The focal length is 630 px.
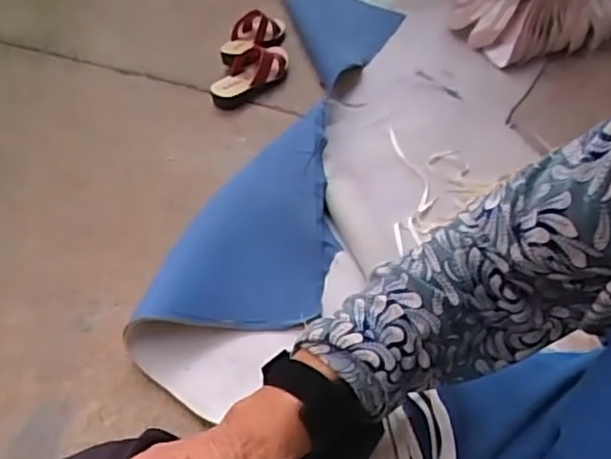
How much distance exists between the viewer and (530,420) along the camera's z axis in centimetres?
44.3

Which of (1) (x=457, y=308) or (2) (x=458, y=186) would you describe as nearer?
(1) (x=457, y=308)

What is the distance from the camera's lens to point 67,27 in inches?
62.23

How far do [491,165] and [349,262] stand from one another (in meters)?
0.40

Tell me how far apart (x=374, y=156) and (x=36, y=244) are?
660 mm

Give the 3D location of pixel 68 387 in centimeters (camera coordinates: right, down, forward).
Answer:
(-34.8, 23.1, 90.6)

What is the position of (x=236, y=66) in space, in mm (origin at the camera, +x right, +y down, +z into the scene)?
(-159, -373, 1458)

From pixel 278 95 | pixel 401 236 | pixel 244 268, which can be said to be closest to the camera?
pixel 244 268

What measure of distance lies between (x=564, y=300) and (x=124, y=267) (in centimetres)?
81.3

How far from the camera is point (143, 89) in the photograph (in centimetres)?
143.1

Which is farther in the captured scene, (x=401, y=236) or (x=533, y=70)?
(x=533, y=70)

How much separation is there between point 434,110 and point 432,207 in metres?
0.33

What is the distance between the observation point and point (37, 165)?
1222mm

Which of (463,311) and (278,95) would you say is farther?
(278,95)

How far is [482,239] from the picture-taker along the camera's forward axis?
389 mm

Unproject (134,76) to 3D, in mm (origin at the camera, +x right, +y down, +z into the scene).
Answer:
(-402, -360, 1488)

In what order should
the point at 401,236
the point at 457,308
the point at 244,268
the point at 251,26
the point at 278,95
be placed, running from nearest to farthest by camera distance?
the point at 457,308
the point at 244,268
the point at 401,236
the point at 278,95
the point at 251,26

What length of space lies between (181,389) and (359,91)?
806 millimetres

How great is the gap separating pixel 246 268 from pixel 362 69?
669 mm

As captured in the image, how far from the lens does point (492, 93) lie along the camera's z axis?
1.43 m

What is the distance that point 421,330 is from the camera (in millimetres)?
380

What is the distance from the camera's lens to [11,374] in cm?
92.0

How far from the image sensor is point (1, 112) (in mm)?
1326
